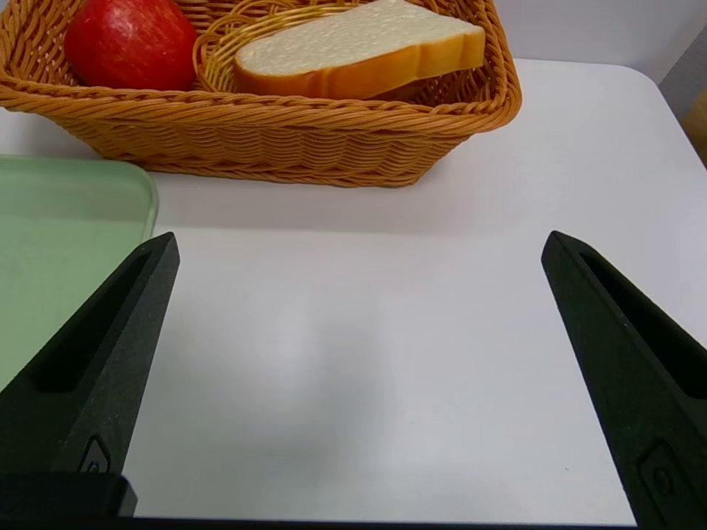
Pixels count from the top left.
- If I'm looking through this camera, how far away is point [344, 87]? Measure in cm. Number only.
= 26.6
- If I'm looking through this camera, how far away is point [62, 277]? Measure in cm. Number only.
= 26.9
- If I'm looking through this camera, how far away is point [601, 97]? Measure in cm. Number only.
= 44.2
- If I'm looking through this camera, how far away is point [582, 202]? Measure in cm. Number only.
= 36.6
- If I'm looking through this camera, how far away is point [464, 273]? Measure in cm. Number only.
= 31.3
